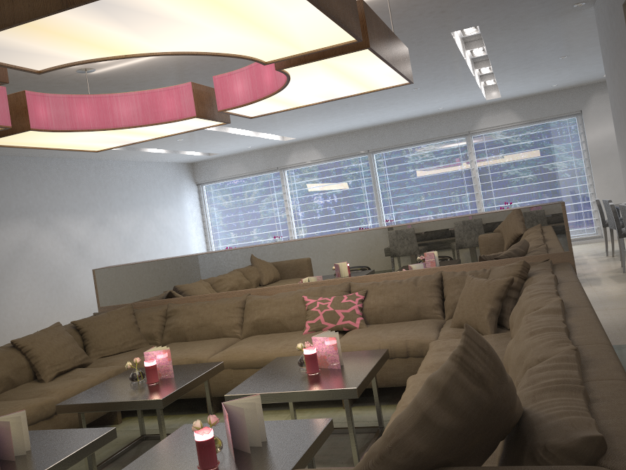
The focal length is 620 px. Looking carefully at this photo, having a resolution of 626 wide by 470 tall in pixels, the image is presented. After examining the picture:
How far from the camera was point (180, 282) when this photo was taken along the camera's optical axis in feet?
16.5

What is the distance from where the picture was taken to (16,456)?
8.48 feet

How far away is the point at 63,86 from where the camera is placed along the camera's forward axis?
4915 mm

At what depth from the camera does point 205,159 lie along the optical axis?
1184 centimetres

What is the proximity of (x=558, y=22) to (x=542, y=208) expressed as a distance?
2.22m

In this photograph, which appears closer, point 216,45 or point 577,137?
point 216,45

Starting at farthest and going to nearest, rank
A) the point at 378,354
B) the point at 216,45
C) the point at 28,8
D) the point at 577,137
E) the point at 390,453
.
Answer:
the point at 577,137 > the point at 378,354 > the point at 216,45 > the point at 28,8 > the point at 390,453

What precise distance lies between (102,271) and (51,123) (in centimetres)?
198

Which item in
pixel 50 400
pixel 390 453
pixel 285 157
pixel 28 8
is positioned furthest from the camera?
pixel 285 157

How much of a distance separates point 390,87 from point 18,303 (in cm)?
595

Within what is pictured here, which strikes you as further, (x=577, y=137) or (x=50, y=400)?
(x=577, y=137)

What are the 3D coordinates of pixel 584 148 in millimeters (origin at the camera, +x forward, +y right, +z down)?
(9943, 4380, -1387)

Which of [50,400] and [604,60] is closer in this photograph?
[50,400]

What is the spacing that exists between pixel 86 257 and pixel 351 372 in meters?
6.91

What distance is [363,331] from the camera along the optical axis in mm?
3988

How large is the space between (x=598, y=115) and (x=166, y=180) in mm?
7403

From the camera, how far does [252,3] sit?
1977mm

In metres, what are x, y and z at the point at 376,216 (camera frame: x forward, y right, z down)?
(11.24, 1.16, -0.34)

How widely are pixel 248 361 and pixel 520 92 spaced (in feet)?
23.6

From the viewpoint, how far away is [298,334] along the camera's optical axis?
424cm

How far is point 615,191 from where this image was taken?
978 cm

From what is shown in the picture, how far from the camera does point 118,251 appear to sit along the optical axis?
31.9ft

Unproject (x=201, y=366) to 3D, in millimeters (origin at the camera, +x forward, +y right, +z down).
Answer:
(3676, -651, 765)
